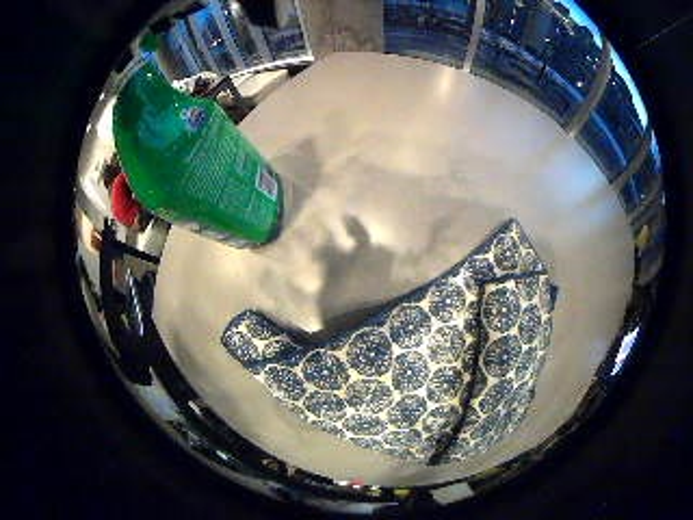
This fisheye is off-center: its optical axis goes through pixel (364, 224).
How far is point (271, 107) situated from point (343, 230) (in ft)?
1.065

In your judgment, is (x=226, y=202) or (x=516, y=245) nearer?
(x=226, y=202)

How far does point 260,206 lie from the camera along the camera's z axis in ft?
0.469

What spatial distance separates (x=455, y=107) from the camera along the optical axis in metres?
0.238

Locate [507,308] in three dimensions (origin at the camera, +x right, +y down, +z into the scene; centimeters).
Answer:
(11.9, 7.9, 10.1)

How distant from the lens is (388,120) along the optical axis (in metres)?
0.227

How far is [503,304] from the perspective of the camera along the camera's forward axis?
10.5cm

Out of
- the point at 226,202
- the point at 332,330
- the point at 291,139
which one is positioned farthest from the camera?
the point at 291,139

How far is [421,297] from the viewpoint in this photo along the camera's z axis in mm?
137

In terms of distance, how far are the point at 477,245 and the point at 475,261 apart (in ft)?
0.061

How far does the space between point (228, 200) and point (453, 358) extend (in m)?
0.242

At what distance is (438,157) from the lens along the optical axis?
0.652 ft

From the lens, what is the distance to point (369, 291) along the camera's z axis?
147 mm

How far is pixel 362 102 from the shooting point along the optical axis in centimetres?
24.7

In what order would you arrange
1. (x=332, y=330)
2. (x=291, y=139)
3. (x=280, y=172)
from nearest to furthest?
(x=332, y=330) → (x=280, y=172) → (x=291, y=139)

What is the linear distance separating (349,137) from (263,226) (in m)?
0.162

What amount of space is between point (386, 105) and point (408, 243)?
0.231 m

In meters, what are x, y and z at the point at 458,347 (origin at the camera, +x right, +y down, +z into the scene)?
(0.083, 0.123, 0.116)

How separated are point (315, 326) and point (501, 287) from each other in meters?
0.178

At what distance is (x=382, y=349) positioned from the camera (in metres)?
0.110

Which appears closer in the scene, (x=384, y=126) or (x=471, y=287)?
(x=471, y=287)

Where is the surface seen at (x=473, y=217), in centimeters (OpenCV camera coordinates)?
(11.7, 0.0, 16.7)

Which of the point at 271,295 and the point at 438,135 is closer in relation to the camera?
the point at 271,295
